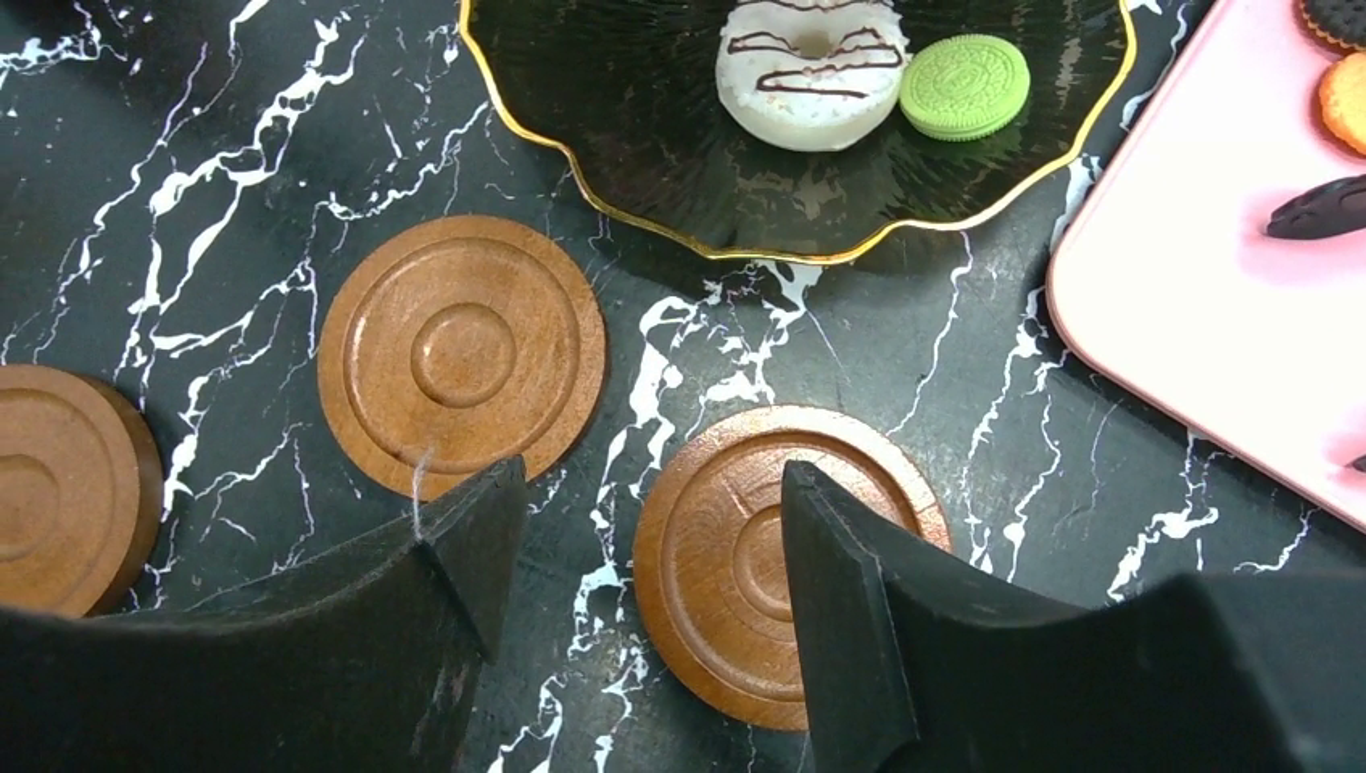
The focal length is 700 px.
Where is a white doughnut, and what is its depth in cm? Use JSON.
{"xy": [812, 57], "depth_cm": 24.8}
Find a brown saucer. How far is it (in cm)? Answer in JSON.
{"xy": [463, 347], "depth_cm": 26.5}
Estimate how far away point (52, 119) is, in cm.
29.9
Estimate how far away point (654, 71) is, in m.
0.284
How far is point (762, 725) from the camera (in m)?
0.234
